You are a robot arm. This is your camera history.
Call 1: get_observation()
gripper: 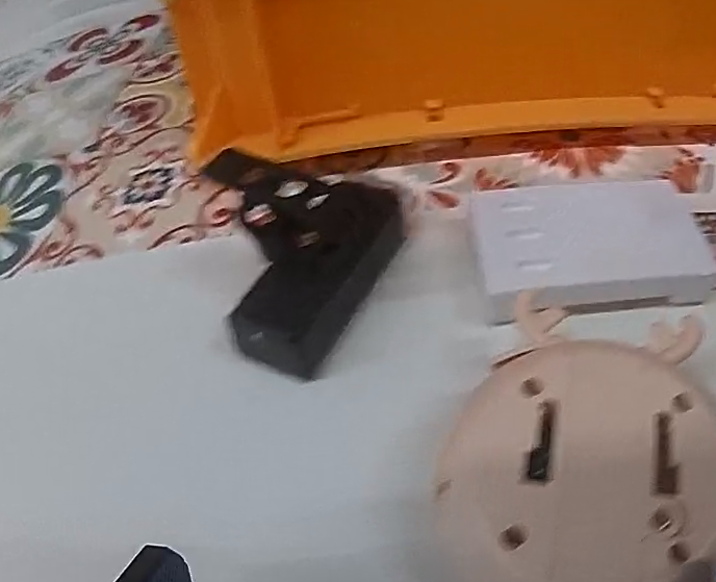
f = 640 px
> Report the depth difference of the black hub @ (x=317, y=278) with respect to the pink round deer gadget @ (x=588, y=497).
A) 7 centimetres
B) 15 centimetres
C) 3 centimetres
A
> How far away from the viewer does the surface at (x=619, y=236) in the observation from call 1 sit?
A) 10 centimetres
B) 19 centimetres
B
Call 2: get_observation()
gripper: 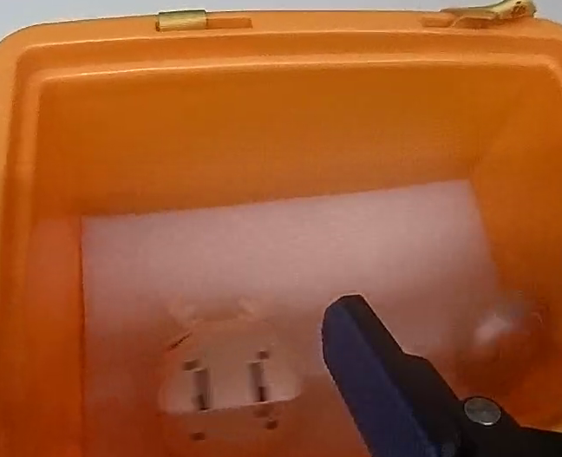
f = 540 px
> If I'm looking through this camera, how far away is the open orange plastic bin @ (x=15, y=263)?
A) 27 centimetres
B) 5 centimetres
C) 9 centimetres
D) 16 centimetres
D
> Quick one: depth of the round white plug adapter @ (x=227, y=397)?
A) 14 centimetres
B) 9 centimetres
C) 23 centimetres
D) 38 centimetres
C
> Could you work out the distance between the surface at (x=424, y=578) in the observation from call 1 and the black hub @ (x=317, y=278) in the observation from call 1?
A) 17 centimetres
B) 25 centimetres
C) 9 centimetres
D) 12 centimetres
C
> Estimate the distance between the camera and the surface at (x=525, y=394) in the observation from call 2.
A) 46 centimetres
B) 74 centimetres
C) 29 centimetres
C
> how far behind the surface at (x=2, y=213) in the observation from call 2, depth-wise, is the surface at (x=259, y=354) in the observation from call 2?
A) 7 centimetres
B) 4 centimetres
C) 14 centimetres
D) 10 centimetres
D
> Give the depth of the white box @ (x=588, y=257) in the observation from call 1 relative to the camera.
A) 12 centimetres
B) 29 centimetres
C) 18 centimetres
C
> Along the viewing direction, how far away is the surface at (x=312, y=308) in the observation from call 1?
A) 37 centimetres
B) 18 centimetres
B
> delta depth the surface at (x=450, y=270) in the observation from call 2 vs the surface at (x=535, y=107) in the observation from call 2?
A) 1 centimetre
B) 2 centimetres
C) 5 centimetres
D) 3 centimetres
C
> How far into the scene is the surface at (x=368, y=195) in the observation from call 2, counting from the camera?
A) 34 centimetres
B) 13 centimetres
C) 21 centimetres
A
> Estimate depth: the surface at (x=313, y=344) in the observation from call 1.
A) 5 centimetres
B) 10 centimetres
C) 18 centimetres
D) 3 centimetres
C
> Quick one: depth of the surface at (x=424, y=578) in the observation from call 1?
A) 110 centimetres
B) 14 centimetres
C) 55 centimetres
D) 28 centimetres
B
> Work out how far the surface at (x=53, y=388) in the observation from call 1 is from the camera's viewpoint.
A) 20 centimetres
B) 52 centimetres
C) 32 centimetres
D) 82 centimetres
A
